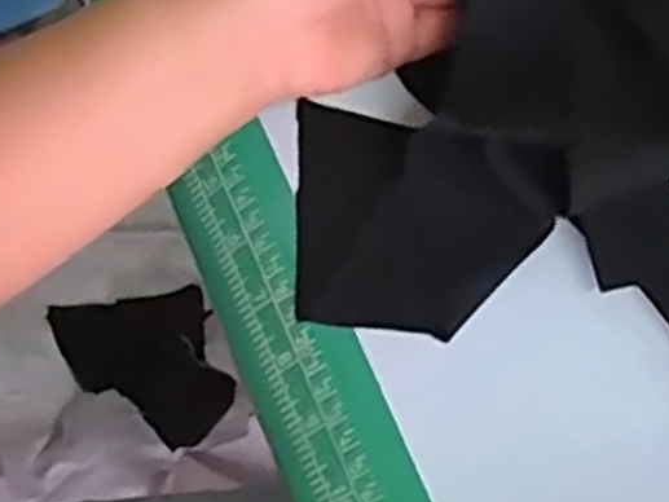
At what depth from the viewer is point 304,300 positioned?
1.217ft

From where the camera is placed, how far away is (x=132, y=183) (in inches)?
13.45

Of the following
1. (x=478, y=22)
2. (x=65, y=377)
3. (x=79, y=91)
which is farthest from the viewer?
(x=65, y=377)

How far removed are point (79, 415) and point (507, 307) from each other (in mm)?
674

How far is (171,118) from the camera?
335 mm

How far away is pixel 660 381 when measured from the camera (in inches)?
13.94

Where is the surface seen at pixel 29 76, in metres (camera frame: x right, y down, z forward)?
(-0.096, -0.055, 0.322)

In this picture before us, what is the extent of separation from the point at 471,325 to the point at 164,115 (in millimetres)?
128

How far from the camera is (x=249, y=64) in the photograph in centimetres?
33.4

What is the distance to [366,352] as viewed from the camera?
1.196 ft

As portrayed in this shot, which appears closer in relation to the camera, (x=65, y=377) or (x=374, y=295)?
(x=374, y=295)

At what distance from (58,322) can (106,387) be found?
0.254 ft

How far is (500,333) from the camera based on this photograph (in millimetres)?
363

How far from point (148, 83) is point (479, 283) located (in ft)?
0.441

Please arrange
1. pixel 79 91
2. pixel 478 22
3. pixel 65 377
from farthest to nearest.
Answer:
pixel 65 377 > pixel 478 22 > pixel 79 91

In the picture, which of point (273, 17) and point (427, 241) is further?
point (427, 241)

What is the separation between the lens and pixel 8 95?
1.055 feet

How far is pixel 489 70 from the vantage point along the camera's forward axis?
1.173ft

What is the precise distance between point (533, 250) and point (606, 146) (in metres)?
0.044

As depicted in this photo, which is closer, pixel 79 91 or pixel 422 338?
pixel 79 91

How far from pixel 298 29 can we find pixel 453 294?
10.8 cm

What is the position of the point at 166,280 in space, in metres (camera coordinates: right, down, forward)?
(-0.164, 0.028, 1.003)

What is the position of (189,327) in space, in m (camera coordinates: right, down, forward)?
(-0.137, 0.073, 0.974)
